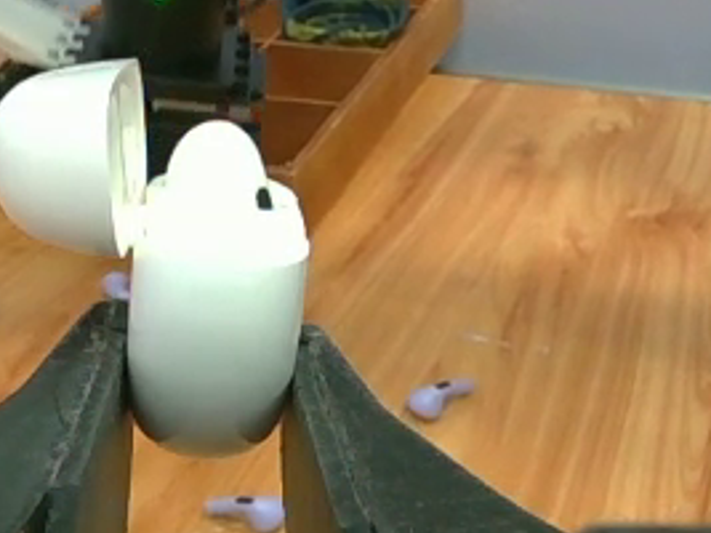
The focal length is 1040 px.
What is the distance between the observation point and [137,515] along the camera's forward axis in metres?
0.411

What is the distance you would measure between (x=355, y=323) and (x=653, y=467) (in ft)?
0.498

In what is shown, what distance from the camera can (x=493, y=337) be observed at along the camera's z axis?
0.502 m

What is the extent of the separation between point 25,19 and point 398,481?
431 millimetres

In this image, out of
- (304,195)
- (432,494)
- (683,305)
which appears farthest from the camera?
(304,195)

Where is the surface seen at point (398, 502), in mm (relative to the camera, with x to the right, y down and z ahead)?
(3, 18, 84)

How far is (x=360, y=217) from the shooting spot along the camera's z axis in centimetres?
59.9

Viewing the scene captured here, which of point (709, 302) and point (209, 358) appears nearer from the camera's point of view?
point (209, 358)

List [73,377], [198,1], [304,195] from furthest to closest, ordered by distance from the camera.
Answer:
[304,195], [198,1], [73,377]

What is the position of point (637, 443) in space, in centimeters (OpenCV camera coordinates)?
(11.2, 7.1, 44.1)

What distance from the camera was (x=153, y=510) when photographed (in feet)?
1.356

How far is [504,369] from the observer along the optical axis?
1.584 feet

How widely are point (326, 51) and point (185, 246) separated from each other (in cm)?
59.2

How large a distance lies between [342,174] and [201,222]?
505mm

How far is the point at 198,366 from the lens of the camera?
0.114 metres

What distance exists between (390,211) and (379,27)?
0.185 m

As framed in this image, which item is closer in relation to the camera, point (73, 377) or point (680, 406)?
point (73, 377)

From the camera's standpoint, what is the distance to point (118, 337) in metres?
0.128

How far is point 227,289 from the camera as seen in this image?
11.1 centimetres

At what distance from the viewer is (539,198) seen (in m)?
0.609

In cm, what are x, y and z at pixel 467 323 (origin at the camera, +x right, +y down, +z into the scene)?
(5.2, 2.7, 51.1)

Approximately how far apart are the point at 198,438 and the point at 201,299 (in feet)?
0.061

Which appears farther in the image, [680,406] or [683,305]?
[683,305]
